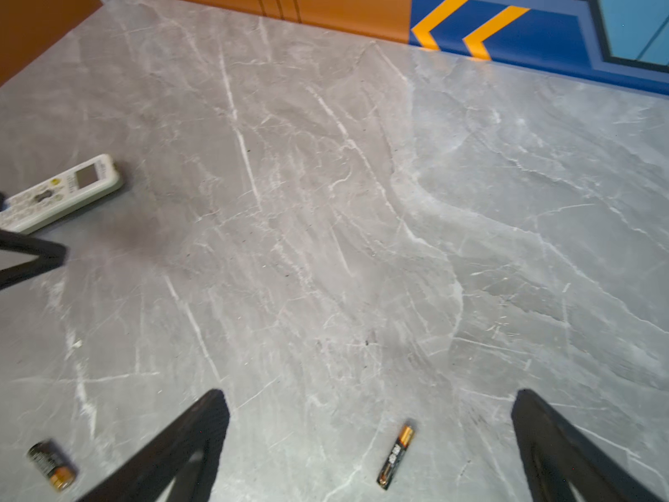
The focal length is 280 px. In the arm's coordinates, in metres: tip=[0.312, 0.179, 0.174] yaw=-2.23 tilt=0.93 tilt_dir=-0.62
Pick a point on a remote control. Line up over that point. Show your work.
Remote control: pixel (55, 193)
Going straight down, the gripper lands at: (382, 397)
Error right in the picture ≈ -0.362 m
Error up in the picture ≈ 0.194 m
Picture right, in the arm's axes = (cos(yaw), sin(yaw)) = (cos(-2.23), sin(-2.23)) = (-0.612, -0.790)
Picture up, in the arm's axes = (-sin(yaw), cos(yaw)) = (0.790, -0.612)
Move = error right · picture right + error up · picture up = -0.362 · (-0.612, -0.790) + 0.194 · (0.790, -0.612) = (0.375, 0.167) m
Goal = tip + move = (0.312, 0.179) + (0.375, 0.167) = (0.687, 0.346) m
Length of the move = √(0.375² + 0.167²) = 0.411 m
Lined up to begin with (within 0.02 m)? 0.411 ≥ 0.02, so no
